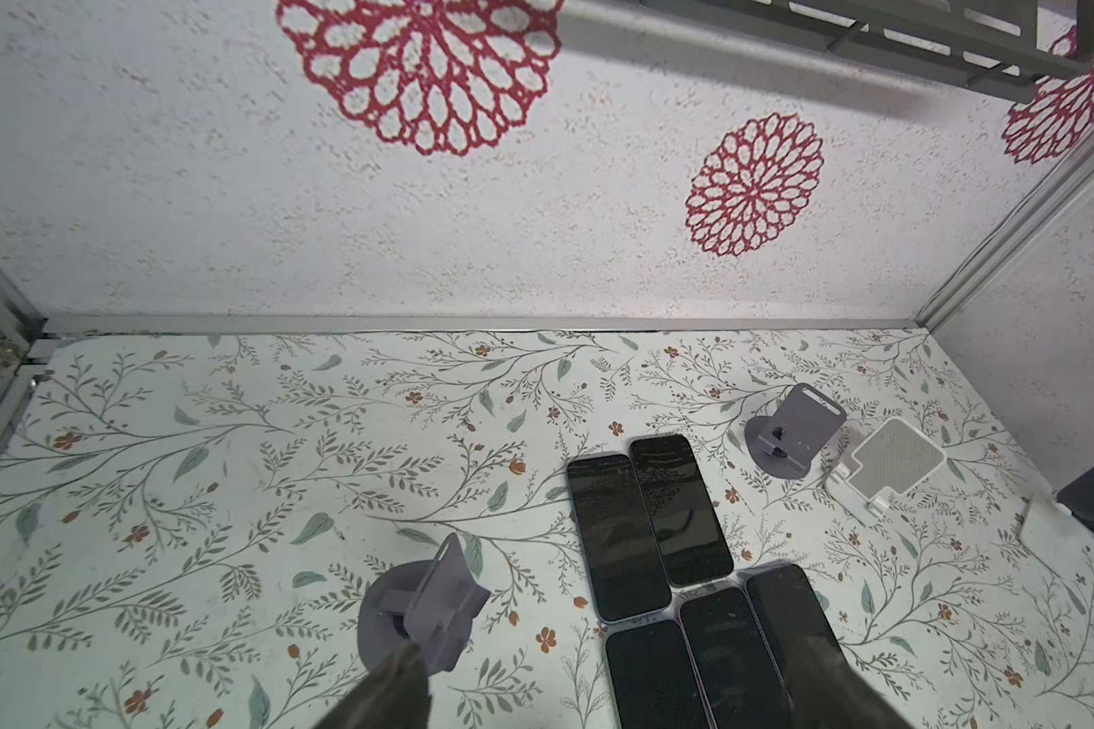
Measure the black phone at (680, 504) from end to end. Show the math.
Actual span ≈ 14.4 cm
Endpoints: (660, 437), (703, 581)
Span in pixels = sqrt((703 - 660)^2 + (581 - 437)^2) = 150 px
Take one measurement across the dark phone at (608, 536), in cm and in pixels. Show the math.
Actual span ≈ 6.8 cm
Endpoints: (580, 543), (650, 527)
Span in pixels = sqrt((650 - 580)^2 + (543 - 527)^2) = 72 px
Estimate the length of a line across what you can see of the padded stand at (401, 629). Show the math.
Actual span ≈ 9.8 cm
Endpoints: (359, 654), (479, 585)
Span in pixels = sqrt((479 - 359)^2 + (654 - 585)^2) = 138 px
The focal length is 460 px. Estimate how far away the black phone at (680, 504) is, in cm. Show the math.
Distance from the camera = focal length * actual span / span in pixels = 460 * 14.4 / 150 = 44.2 cm
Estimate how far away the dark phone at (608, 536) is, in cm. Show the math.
Distance from the camera = focal length * actual span / span in pixels = 460 * 6.8 / 72 = 43.4 cm
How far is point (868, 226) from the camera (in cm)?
64.0
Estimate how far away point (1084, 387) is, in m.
0.642
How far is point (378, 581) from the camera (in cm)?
36.6
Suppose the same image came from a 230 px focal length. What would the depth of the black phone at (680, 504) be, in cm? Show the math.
Distance from the camera = focal length * actual span / span in pixels = 230 * 14.4 / 150 = 22.1 cm
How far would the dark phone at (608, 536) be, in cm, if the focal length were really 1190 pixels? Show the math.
Distance from the camera = focal length * actual span / span in pixels = 1190 * 6.8 / 72 = 112.4 cm
